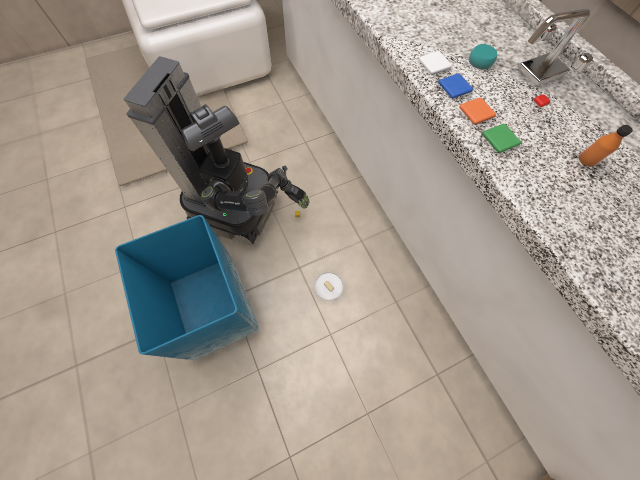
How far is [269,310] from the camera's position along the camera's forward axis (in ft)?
5.447

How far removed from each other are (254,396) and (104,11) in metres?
2.927

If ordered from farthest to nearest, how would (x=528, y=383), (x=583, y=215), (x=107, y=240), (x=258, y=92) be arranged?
(x=258, y=92) → (x=107, y=240) → (x=528, y=383) → (x=583, y=215)

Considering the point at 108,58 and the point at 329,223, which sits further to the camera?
the point at 108,58

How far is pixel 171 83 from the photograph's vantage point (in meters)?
1.124

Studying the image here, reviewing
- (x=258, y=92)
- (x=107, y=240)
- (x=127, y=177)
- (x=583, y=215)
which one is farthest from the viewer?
(x=258, y=92)

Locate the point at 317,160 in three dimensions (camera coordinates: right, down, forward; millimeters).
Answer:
(-17, -525, 2055)

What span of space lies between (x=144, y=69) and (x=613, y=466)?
3.289 m

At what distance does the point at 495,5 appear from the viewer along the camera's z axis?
121.6cm

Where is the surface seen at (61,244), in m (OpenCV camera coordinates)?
(-1.481, 0.026, 1.783)

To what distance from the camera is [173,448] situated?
4.615 ft

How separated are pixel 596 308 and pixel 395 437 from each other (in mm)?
1066

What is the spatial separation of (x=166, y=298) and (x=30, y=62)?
232.1cm

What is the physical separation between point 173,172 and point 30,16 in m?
2.032

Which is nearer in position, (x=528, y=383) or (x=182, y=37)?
(x=528, y=383)

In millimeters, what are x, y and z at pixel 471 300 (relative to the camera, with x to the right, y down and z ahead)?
(672, 269, 1381)

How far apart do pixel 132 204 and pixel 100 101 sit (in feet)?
2.960

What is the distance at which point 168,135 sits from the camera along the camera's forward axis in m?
1.197

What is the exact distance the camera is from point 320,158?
6.764ft

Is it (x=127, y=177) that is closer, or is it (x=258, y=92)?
(x=127, y=177)

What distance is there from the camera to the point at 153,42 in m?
1.809

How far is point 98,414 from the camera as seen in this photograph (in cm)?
145.3

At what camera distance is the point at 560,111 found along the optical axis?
1002 mm
